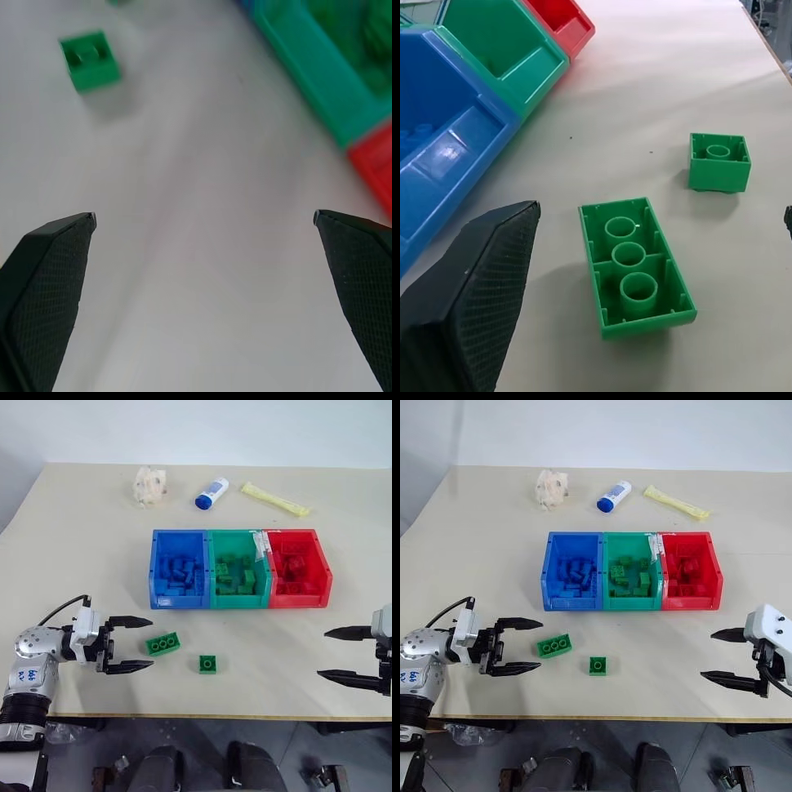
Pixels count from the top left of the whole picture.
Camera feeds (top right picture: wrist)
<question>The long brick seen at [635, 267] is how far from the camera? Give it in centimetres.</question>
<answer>From the lens, the long brick seen at [635, 267] is about 12.6cm away.</answer>
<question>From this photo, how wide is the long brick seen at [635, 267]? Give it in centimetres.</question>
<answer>The long brick seen at [635, 267] is approximately 2.9cm in width.</answer>
